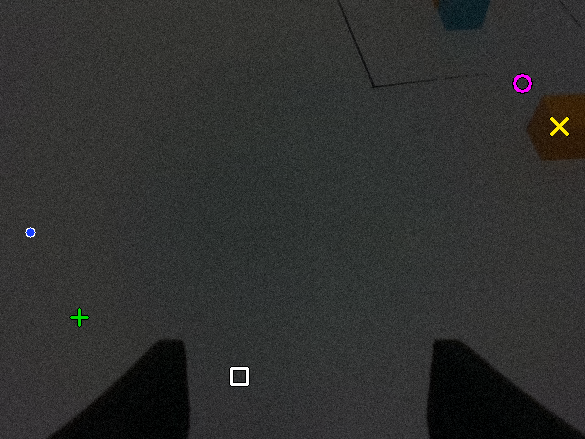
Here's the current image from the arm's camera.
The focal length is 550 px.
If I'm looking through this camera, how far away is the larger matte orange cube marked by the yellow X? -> Estimated at 36.8 centimeters.
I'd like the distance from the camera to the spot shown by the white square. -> Estimated at 28.2 centimeters.
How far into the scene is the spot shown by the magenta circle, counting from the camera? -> Approximately 44.0 centimeters.
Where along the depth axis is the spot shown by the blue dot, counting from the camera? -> 34.3 centimeters.
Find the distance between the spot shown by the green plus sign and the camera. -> 30.4 centimeters from the camera.
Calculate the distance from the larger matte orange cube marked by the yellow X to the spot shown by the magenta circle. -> I'd say 8.5 centimeters.
